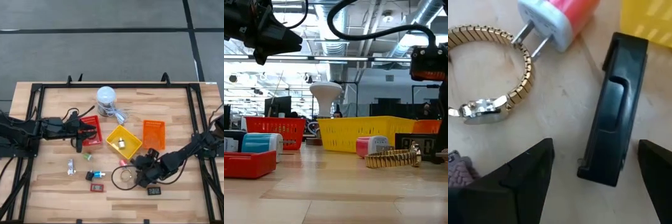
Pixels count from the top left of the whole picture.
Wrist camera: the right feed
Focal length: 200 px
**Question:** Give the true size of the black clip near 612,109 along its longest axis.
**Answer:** 0.061 meters.

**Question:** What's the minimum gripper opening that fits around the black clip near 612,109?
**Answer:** 0.015 meters.

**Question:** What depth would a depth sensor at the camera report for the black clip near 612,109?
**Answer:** 0.079 meters.

